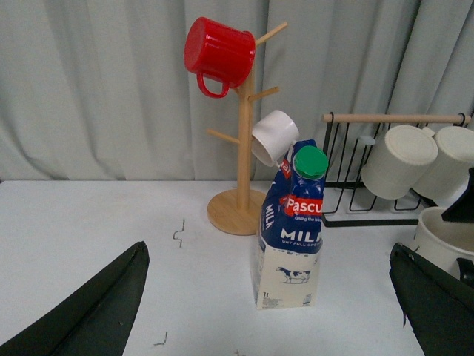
How far forward until the jaws are level with the small white mug at (401, 157), in millimetres? Just the number.
Answer: 299
Please say distance from gripper finger tip until the cup at (219, 51). (Unit: millimetres) Just the number.
Answer: 307
Let me know the depth of the wooden stand at (234, 209). (Unit: millimetres) Just the number.
Answer: 526
